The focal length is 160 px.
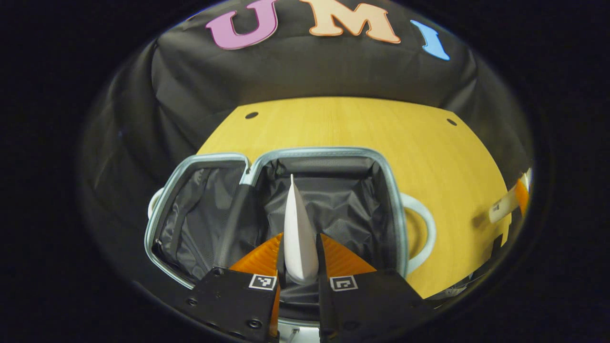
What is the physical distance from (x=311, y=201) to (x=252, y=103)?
58.8cm

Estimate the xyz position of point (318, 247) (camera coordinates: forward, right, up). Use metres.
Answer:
(0.109, 0.011, -0.067)

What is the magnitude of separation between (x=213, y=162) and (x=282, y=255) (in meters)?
0.284

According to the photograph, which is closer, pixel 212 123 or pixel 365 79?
pixel 365 79

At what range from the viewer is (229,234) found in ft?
0.577

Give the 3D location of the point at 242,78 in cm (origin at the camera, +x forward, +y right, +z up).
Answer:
(46.8, -25.4, 44.4)

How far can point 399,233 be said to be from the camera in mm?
152

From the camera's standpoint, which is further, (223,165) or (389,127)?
(389,127)

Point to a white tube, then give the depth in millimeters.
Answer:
(298,228), 100 millimeters

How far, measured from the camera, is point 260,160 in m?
0.261

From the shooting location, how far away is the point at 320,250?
10.4cm

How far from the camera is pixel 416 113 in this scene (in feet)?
1.506

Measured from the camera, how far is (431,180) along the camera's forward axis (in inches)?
10.85

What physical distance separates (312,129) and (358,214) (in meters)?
0.309

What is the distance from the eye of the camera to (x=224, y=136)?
0.478 m

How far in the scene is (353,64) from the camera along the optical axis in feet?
1.304

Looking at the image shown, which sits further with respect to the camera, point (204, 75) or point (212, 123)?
point (212, 123)

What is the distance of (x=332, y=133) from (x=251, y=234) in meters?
0.353
